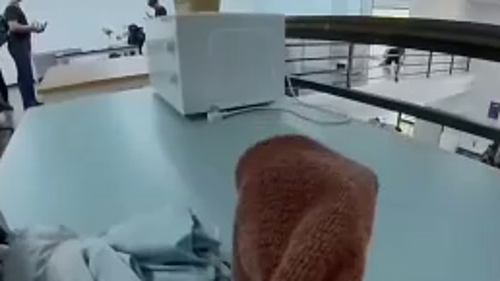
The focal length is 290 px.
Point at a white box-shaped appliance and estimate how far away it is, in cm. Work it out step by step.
Pixel: (216, 62)
Opposite edges: (213, 10), (219, 111)
Apparent size = sqrt((219 - 213)**2 + (111 - 10)**2) = 101 px
Actual size ~ 24.1 cm
Distance = focal length * actual size / apparent size = 290 * 24.1 / 101 = 69.2 cm
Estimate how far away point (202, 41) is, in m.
0.638
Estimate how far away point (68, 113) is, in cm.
73.6
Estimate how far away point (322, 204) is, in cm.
10.1
